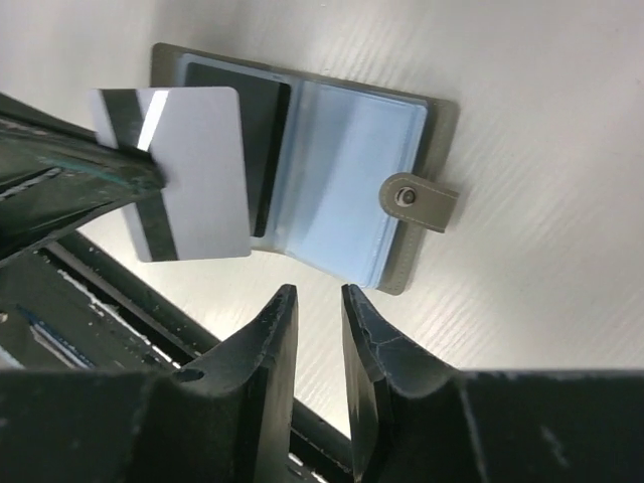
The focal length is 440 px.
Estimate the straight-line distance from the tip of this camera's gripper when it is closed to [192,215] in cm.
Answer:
7.4

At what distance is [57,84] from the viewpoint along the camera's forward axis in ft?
0.970

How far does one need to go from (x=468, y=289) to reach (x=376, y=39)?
5.35 inches

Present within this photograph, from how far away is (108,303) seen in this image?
0.333 metres

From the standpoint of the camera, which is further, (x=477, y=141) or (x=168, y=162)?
(x=477, y=141)

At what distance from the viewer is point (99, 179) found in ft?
0.556

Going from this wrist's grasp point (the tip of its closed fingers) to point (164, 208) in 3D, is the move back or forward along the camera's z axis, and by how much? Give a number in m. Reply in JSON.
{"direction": "forward", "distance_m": 0.037}

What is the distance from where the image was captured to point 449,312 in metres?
0.237

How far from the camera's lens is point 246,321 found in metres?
0.289

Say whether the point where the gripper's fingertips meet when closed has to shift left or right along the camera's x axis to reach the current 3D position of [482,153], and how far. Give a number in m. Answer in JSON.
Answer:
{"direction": "right", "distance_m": 0.079}

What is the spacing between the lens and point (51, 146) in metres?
0.158

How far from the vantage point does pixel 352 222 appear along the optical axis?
23.1cm

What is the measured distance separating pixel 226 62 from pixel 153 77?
0.039 metres

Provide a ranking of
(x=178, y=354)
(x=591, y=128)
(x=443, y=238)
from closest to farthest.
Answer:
(x=591, y=128) < (x=443, y=238) < (x=178, y=354)

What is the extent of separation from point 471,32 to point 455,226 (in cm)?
9.2

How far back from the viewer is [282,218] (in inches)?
9.77

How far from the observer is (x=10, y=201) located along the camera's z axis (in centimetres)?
16.7

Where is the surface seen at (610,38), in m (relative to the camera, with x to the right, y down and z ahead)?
(0.122, -0.086, 0.182)

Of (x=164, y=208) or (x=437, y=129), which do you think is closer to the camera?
(x=164, y=208)

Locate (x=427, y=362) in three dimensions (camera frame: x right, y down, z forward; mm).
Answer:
(20, 23, 82)

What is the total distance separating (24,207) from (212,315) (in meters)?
0.149

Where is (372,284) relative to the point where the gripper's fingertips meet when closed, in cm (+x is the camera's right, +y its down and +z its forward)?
(2.8, 0.5, 8.1)

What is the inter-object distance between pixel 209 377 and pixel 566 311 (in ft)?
0.656

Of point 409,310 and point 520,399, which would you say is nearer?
point 520,399

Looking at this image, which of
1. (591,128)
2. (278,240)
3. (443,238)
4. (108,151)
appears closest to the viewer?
(108,151)

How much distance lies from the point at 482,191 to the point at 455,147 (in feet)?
0.085

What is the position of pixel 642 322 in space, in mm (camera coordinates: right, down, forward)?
(152, 38, 204)
